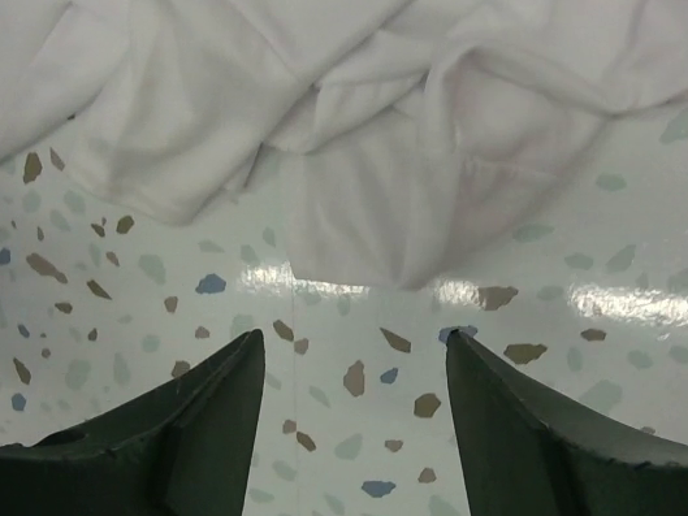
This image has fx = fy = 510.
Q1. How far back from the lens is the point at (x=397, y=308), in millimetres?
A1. Looks like 252 mm.

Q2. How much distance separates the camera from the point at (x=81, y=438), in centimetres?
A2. 7.2 cm.

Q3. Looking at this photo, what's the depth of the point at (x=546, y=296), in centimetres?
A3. It's roughly 22.9 cm from the lens.

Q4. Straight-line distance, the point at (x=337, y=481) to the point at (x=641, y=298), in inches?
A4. I get 7.3 in.

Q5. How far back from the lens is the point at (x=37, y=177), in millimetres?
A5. I'd estimate 302 mm.

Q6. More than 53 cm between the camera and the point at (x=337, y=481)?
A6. No

